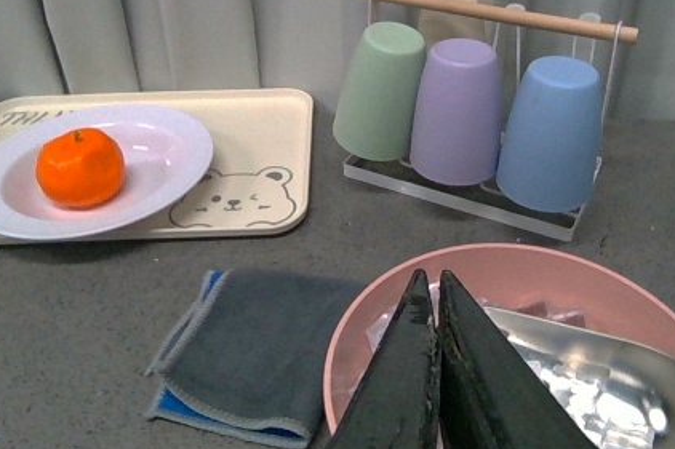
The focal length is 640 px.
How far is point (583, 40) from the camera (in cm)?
57.6
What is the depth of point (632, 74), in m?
0.764
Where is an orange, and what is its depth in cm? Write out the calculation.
Pixel: (80, 166)
Opposite edges: (79, 128), (79, 208)
Size in the image = 208 − 128 = 80 px
Real size ≈ 7.4 cm
Distance from the camera = focal length × real size ÷ size in the image = 640 × 7.4 ÷ 80 = 59.2 cm
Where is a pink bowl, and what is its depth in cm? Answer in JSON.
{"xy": [511, 275], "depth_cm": 40.1}
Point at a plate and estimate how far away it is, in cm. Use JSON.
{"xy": [165, 144], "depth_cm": 66.8}
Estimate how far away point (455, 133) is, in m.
0.518
